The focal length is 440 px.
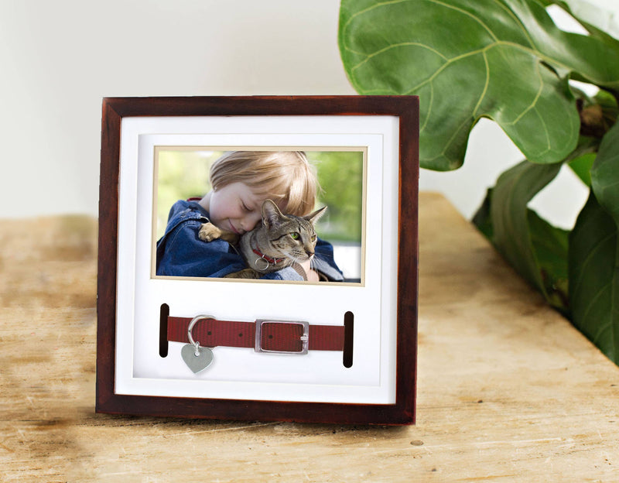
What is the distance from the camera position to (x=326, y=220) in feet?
1.42

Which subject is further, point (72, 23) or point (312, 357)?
point (72, 23)

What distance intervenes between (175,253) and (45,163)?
0.69m

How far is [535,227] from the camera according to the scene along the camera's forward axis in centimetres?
79

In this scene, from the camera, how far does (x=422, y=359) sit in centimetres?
56

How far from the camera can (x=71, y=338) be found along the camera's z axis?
1.81 feet

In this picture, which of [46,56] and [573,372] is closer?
[573,372]

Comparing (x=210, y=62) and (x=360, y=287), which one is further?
(x=210, y=62)

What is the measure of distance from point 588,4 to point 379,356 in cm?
62

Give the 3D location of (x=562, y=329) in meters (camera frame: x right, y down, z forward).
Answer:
(0.36, 0.12, 0.63)

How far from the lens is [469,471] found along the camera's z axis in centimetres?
37

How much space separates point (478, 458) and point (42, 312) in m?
0.56

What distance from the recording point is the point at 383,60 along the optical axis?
0.52 m

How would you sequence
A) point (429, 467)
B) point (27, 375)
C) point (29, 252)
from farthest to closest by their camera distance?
1. point (29, 252)
2. point (27, 375)
3. point (429, 467)

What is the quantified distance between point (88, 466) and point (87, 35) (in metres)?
0.81

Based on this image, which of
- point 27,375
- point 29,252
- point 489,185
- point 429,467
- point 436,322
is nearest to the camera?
point 429,467

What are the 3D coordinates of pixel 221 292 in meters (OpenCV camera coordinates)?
(-0.09, 0.05, 0.43)

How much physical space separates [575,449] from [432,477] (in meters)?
0.14

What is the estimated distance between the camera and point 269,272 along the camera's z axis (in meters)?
0.44

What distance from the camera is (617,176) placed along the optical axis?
1.63ft

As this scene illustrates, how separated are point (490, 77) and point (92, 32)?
75cm

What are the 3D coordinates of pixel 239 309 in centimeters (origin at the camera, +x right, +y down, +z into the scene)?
(-7, 7, 43)

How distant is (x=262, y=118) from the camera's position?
0.43 meters
